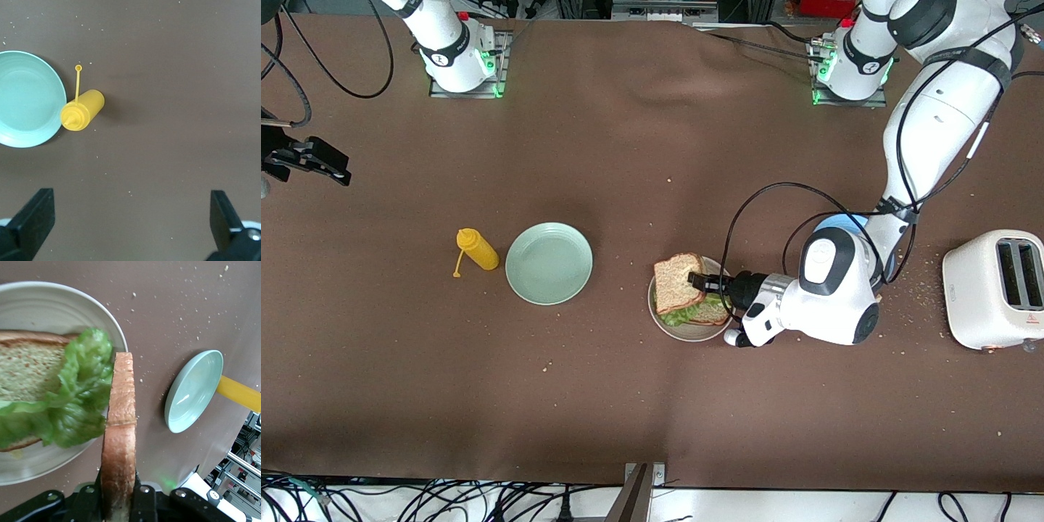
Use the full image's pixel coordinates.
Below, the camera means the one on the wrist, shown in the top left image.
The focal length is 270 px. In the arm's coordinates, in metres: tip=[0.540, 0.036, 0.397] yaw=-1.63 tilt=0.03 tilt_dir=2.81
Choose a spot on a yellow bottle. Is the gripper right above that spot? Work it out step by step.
Yellow bottle: at (83, 111)
Going straight down, the gripper lands at: (146, 100)
Gap right in the picture ≈ -0.097 m
Gap up in the picture ≈ 0.006 m (as if seen from straight overhead; perspective puts the point's pixel below the landing spot)
Picture right, in the arm's axes = (cos(yaw), sin(yaw)) = (cos(-1.63), sin(-1.63)) = (-0.059, -0.998)
Picture up, in the arm's axes = (-sin(yaw), cos(yaw)) = (0.998, -0.059)
Move = gap right * picture right + gap up * picture up = -0.097 * (-0.059, -0.998) + 0.006 * (0.998, -0.059) = (0.012, 0.096) m
New position = tip + move = (0.540, 0.036) + (0.012, 0.096) = (0.552, 0.132) m
Length of the move = sqrt(0.012^2 + 0.096^2) = 0.097 m
Lined up (within 0.02 m)? 0.097 >= 0.02, so no
